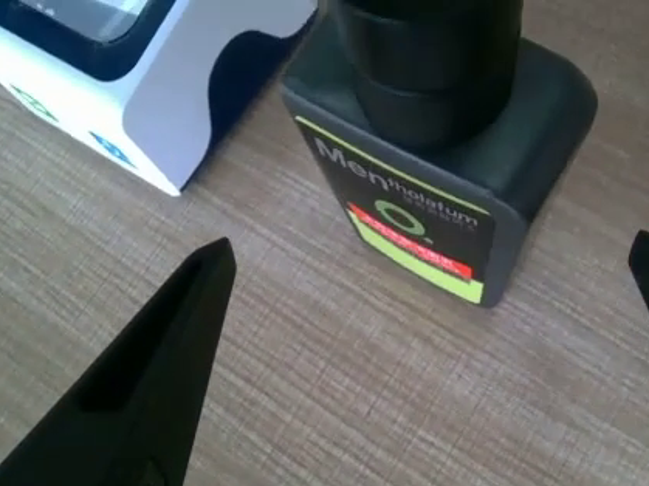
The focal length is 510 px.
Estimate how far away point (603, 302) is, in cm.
18.7
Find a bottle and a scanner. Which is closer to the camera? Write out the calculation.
Bottle: at (432, 140), depth: about 9.2 cm
Scanner: at (115, 62), depth: about 16.8 cm
Compare the depths: 9.2 < 16.8
Closer: bottle
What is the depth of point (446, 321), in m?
0.191
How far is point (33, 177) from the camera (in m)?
0.231
